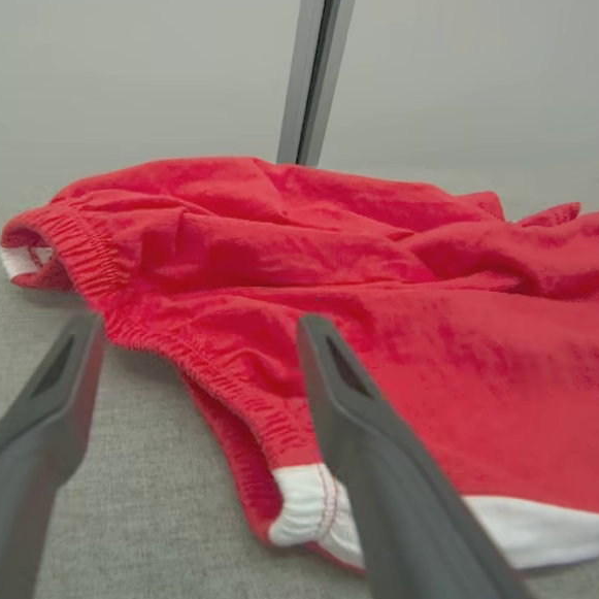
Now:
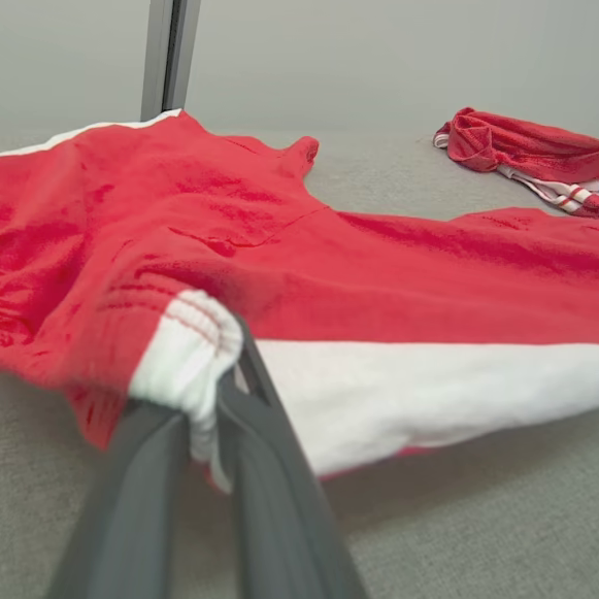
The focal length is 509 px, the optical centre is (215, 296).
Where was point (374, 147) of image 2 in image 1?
[551, 191]
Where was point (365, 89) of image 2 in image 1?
[520, 125]
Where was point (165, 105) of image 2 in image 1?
[301, 147]
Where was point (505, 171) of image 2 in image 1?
out of view
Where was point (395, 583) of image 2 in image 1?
out of view
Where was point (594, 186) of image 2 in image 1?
out of view
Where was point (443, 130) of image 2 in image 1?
out of view
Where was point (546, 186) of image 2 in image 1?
out of view
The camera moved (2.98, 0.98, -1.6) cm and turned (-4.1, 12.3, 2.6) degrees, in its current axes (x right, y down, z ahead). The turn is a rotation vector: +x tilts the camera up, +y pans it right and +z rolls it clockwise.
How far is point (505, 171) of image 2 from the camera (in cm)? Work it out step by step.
Same point in image 1: out of view, so can't triangulate
Depth by eye ~ 45.5 cm
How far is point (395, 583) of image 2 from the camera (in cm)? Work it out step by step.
Same point in image 1: out of view, so can't triangulate
Depth by eye ~ 16.8 cm
